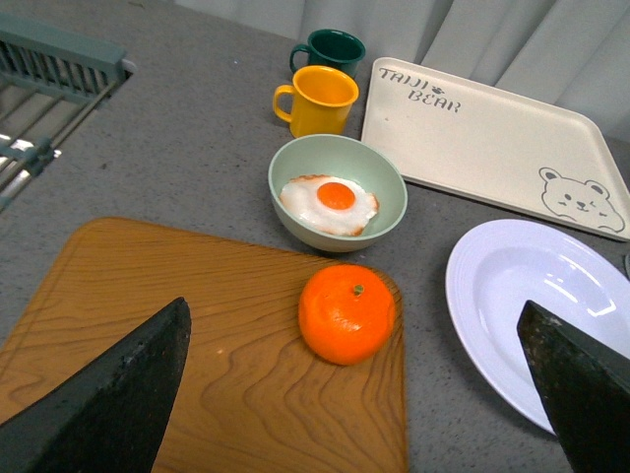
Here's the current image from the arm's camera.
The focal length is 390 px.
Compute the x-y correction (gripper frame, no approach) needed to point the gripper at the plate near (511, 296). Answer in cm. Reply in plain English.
Shift 19.0 cm right and 17.4 cm down.
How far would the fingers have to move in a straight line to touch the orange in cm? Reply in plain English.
roughly 17.8 cm
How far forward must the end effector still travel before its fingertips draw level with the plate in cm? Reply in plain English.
Around 23.6 cm to go.
